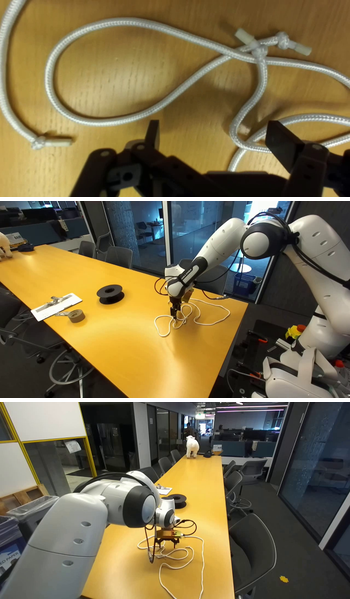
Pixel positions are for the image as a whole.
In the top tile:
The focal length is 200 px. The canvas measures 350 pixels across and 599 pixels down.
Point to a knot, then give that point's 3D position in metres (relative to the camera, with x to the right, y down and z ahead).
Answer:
[38, 142], at (-0.114, 0.036, 0.166)

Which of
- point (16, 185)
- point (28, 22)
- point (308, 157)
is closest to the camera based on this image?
point (308, 157)

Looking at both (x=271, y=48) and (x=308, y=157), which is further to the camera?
(x=271, y=48)

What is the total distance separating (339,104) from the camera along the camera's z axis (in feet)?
0.561

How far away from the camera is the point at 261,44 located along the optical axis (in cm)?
15.3

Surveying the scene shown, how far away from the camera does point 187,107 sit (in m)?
0.170

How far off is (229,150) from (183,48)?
0.099 m

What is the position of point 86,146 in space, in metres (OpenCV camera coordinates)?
(-0.079, 0.041, 0.177)

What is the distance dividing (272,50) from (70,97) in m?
0.168

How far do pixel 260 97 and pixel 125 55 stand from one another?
0.114 m

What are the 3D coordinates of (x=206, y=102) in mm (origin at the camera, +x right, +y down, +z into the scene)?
(25, 2, 169)

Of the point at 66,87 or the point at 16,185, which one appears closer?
the point at 66,87

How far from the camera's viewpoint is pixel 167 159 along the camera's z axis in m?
0.095

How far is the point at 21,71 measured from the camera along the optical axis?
15.9 centimetres

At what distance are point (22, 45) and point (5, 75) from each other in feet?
0.095

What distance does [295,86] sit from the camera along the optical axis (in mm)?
166

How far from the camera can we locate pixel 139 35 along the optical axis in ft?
0.504

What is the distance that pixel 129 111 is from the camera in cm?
17.0
